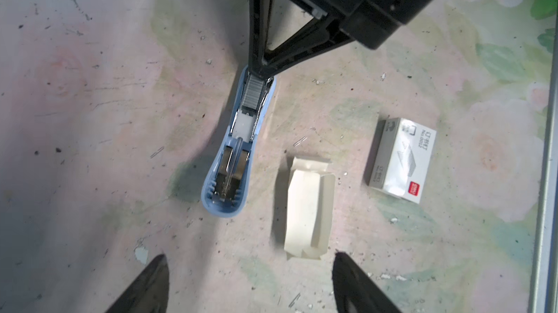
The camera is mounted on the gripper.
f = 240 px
<question>Which side of the image would the empty cream cardboard tray seen at column 309, row 208 move toward on its way to the grey staple box seen at column 400, row 159, the left or the right?
(1) right
(2) left</question>
<answer>(1) right</answer>
<question>In image coordinates, must the light-blue stapler seen at column 234, row 149 move up or down to reach the empty cream cardboard tray seen at column 309, row 208?
(1) down
(2) up</question>
<answer>(1) down</answer>
<question>I'm trying to figure out the layout here. Is the light-blue stapler seen at column 234, row 149 on the left or the right of the grey staple box seen at column 400, row 159 in the photo?
(1) left
(2) right</question>
<answer>(1) left</answer>
<question>In this photo, which way must the grey staple box seen at column 400, row 159 travel vertically to reach the empty cream cardboard tray seen at column 309, row 208: up or down?
(1) up
(2) down</question>
<answer>(2) down</answer>
